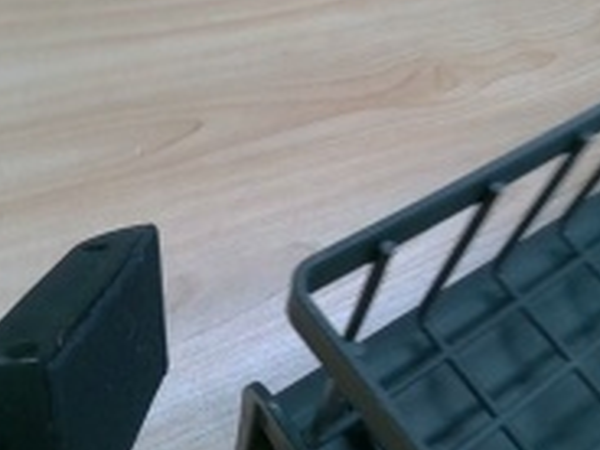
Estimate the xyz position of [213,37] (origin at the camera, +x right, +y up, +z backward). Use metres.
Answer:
(-0.035, 0.076, -0.289)

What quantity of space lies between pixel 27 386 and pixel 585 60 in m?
0.308

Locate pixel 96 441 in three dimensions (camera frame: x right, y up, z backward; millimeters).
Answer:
(-21, -23, -74)

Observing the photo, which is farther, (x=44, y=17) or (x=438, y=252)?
(x=44, y=17)

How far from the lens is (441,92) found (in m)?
0.291

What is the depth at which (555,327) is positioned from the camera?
0.748 ft

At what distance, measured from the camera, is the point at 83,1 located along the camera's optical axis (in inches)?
11.42

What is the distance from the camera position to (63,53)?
0.273m

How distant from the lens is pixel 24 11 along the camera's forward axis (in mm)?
282

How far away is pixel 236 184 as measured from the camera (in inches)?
9.83

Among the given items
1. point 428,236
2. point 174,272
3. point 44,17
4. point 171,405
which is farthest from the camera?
point 44,17

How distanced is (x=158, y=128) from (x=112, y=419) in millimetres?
192

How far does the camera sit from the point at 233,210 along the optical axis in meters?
0.244

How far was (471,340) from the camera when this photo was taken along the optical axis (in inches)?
8.61

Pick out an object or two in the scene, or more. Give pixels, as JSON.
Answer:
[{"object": "wire rack", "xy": [552, 370]}]

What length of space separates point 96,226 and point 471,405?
131 millimetres

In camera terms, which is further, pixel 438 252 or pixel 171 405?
pixel 438 252

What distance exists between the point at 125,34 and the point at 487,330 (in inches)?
7.05
